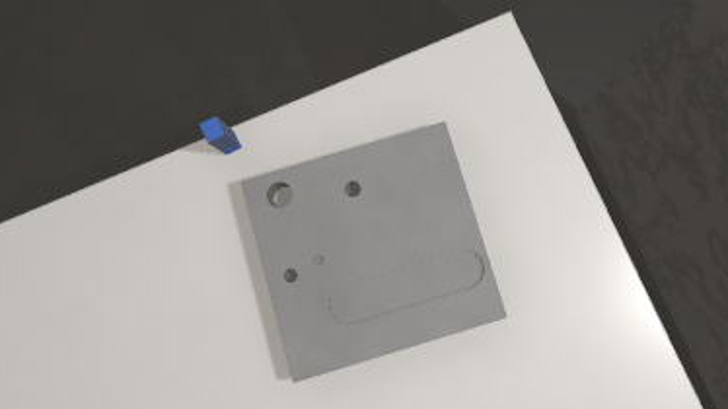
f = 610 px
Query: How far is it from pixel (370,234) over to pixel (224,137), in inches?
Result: 5.7
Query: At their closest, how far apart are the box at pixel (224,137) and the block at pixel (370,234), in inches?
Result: 1.4
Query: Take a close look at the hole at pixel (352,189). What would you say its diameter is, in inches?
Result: 0.5
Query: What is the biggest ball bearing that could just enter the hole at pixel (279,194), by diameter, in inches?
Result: 0.9
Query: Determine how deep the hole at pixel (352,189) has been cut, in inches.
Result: 0.6
